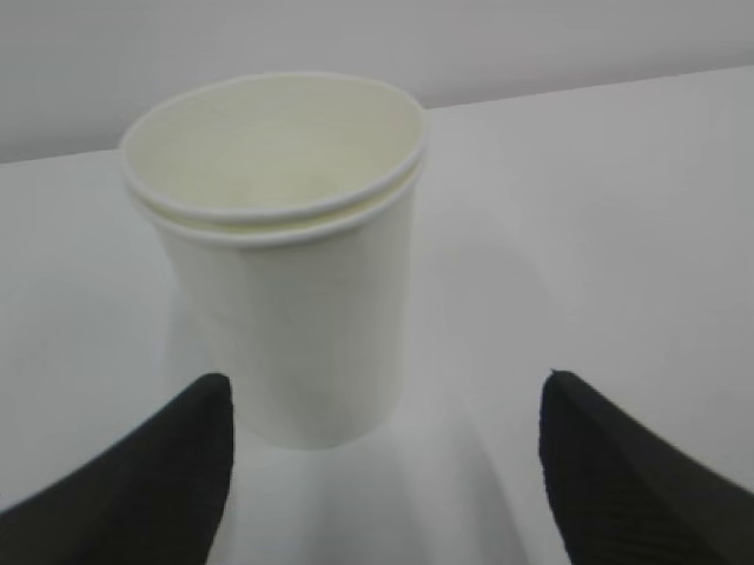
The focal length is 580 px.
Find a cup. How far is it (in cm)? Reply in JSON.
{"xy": [295, 283], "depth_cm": 12.0}
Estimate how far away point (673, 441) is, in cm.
16.1
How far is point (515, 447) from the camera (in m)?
0.162
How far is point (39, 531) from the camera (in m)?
0.065
